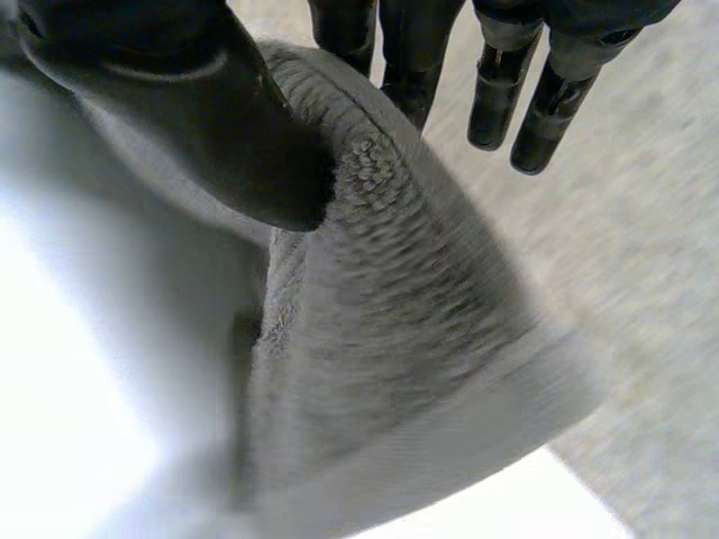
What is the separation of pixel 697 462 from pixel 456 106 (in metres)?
0.53

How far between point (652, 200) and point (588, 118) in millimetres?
128

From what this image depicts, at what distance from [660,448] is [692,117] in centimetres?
38.9

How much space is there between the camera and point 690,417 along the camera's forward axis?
506mm

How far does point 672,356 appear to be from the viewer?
0.51m

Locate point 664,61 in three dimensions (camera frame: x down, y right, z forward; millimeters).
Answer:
(-240, 362, 514)

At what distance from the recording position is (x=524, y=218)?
593 mm

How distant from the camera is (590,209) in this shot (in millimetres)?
553

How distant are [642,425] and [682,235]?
23.1 cm

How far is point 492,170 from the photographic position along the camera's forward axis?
612 millimetres

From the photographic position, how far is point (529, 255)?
0.59 m

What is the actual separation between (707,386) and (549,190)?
288 mm

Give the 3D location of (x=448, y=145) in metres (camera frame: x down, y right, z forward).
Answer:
(-0.175, 0.135, 0.641)

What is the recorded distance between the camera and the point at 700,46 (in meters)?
0.50

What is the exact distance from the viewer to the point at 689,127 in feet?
1.65

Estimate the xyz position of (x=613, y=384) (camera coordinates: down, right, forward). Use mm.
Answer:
(147, 320, 543)

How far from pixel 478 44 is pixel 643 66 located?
0.686ft

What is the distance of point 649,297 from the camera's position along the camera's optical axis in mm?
524
